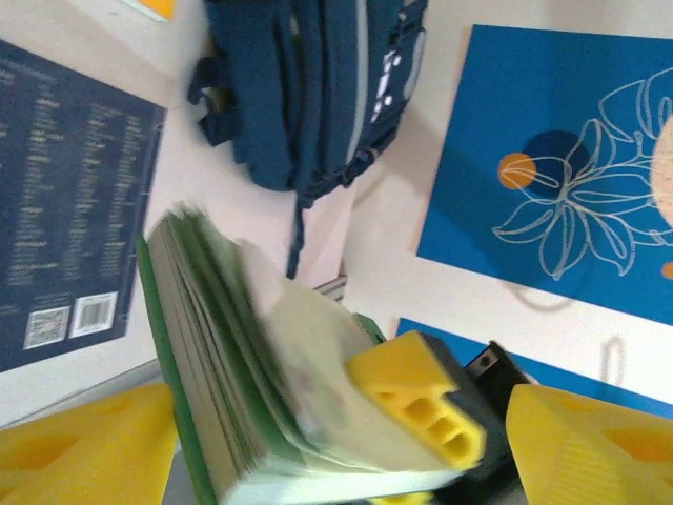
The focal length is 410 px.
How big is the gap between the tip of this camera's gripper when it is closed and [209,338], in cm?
3.5

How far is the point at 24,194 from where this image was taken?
0.229 m

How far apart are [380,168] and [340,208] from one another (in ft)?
0.456

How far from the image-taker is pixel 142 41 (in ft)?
0.934

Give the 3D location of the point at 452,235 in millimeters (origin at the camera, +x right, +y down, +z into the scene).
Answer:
(211, -27, 758)

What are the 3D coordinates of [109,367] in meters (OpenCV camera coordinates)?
(-0.185, 0.096, 0.333)

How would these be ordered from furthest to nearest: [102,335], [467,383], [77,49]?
1. [102,335]
2. [77,49]
3. [467,383]

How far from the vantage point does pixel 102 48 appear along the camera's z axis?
0.260 metres

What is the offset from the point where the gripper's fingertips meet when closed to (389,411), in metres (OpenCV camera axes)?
(0.018, 0.027, 0.063)

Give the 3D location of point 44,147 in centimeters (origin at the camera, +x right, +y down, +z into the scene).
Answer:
(-16.7, -5.8, 23.3)

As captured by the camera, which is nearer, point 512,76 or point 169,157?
point 169,157

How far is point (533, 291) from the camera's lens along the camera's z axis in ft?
2.341

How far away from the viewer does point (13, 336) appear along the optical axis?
244 millimetres

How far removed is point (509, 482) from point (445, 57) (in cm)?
71.3

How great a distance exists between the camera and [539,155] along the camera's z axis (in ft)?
2.270

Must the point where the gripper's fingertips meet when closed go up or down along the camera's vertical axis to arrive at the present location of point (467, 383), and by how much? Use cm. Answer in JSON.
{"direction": "down", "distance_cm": 2.5}

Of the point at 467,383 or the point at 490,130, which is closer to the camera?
the point at 467,383

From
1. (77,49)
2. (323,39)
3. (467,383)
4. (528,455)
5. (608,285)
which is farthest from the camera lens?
(608,285)

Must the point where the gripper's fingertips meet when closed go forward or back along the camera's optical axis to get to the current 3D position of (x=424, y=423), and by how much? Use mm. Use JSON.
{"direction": "forward", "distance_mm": 67}

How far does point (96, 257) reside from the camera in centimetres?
28.5

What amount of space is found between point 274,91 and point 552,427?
316 mm

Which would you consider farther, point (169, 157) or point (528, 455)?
point (169, 157)

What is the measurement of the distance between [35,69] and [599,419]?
282 mm

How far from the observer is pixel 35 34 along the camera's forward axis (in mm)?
225

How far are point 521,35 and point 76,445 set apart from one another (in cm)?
81.0

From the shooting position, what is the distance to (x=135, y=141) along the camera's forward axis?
0.291 m

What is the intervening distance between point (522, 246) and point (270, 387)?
27.91 inches
